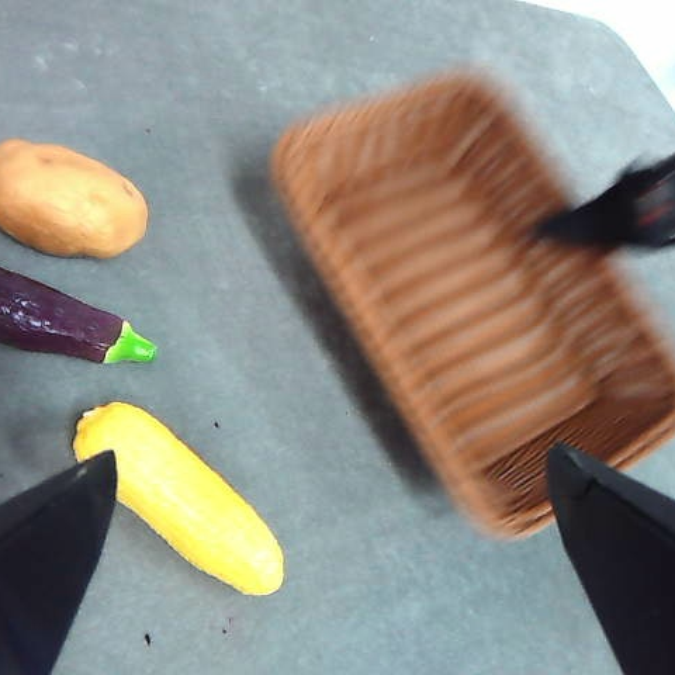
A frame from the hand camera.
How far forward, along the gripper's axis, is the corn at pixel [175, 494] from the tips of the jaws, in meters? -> about 0.159 m
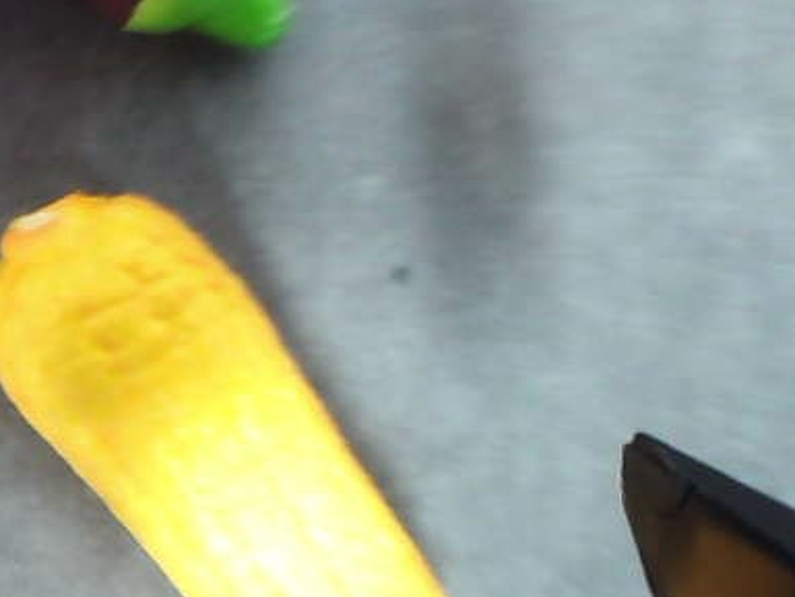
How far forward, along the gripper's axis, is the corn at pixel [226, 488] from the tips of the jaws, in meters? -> about 0.017 m
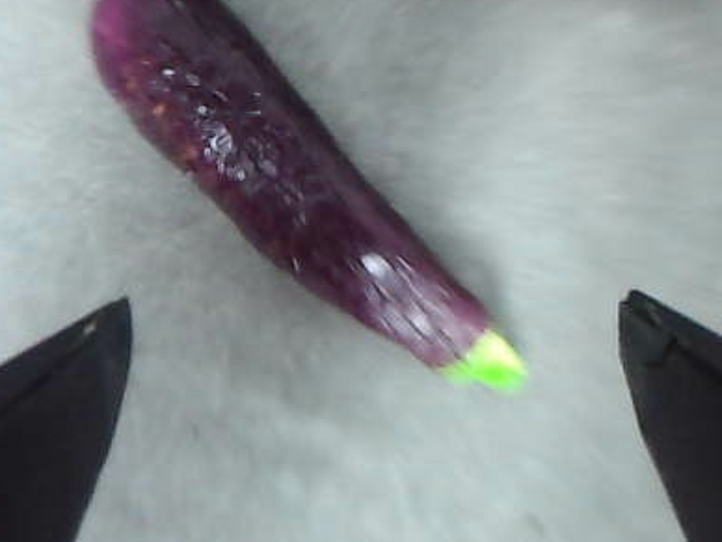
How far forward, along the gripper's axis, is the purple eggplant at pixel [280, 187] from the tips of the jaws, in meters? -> about 0.110 m
